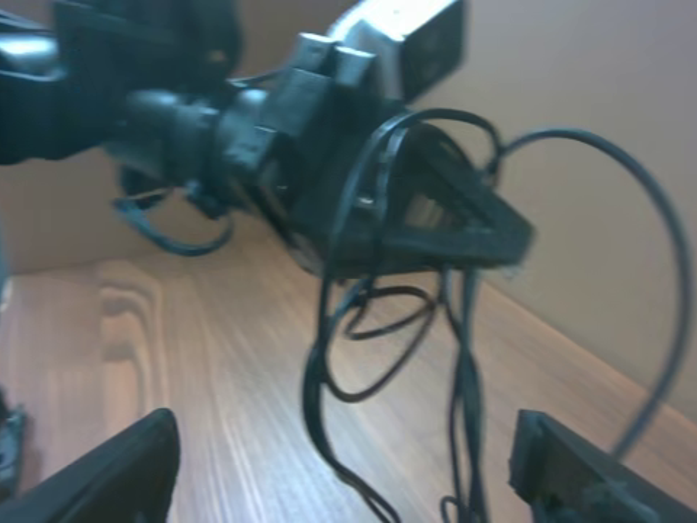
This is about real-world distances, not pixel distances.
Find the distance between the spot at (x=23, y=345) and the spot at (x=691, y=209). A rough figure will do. 90 centimetres
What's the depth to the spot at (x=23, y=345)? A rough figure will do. 68 centimetres
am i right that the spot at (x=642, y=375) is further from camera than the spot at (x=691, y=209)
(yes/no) yes
